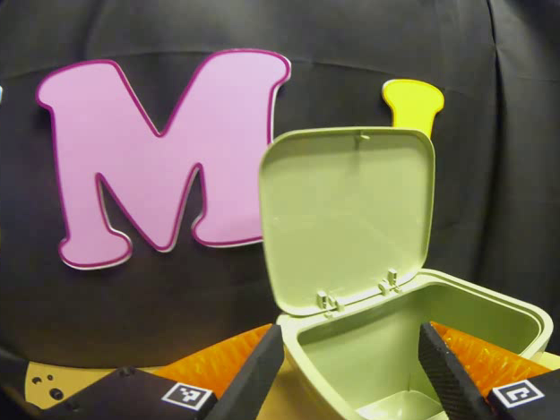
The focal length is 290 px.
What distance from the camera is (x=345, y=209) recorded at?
10.30 inches

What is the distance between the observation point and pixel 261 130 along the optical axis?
389 mm

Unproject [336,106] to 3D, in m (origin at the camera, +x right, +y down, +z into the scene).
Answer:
(0.083, -0.185, 0.416)

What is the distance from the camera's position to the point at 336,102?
1.359 ft

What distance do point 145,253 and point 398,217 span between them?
0.338 m

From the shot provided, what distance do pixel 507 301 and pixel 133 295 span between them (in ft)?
1.579

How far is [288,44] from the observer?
0.365 m

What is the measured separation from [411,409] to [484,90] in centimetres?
81.0

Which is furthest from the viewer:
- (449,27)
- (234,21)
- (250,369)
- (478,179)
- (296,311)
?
(478,179)

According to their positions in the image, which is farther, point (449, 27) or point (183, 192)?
point (449, 27)

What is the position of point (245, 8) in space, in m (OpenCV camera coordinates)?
(-0.075, -0.336, 0.328)

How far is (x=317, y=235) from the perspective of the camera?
0.260m

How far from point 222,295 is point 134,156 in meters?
0.266

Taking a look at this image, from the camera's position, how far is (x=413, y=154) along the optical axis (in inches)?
10.46

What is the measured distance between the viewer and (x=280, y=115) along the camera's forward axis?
39.3cm

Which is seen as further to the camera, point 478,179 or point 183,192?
point 478,179

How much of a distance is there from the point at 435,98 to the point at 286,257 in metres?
0.470

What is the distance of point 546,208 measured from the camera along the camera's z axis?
49.2 centimetres

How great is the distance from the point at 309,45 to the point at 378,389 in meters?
0.611

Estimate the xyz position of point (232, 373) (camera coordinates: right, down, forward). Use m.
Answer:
(-0.024, 0.075, 0.098)

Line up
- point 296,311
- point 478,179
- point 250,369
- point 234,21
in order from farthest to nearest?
point 478,179
point 234,21
point 296,311
point 250,369

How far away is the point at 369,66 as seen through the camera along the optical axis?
1.362 feet

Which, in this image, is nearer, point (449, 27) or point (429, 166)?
point (429, 166)
